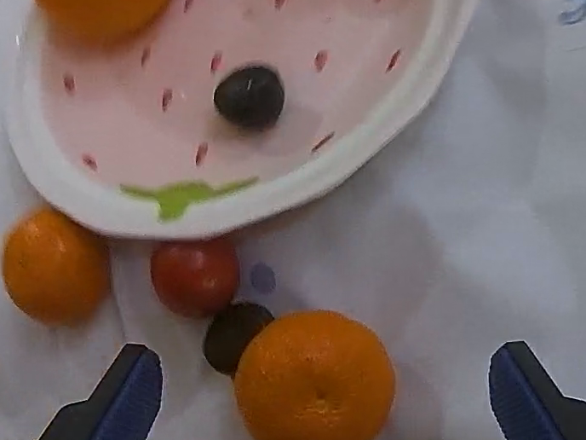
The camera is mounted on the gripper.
If the photo were rotated 90 degrees clockwise, would the red tomato at [195, 275] appear below or above the mandarin at [314, 386]? Return JSON.
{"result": "above"}
If this photo were flipped vertically, which side would the plate at [432, 5] be on, left or right? Return JSON.
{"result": "right"}
